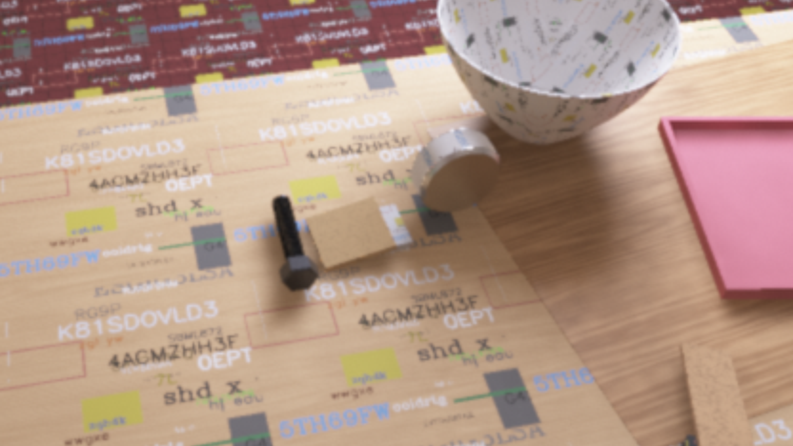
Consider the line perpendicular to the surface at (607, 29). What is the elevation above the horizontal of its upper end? Approximately 31 deg
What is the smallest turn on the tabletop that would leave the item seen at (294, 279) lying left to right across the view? Approximately 75 deg
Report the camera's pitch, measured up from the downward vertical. Approximately 44 deg
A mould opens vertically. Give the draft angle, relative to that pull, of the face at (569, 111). Approximately 21 deg
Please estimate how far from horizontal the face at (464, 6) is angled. Approximately 66 deg
